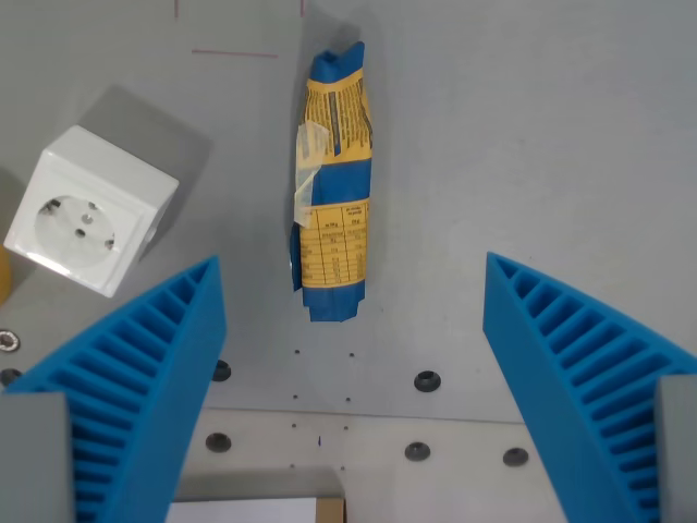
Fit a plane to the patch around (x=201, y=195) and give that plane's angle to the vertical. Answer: 90°
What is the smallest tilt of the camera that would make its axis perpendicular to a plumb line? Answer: 65°
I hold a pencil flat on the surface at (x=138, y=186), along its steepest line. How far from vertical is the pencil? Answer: 1°
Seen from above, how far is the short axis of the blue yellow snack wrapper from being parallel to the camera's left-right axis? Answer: 3°
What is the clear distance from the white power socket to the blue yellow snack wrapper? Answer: 6.6cm
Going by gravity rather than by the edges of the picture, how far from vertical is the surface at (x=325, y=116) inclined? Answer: 75°
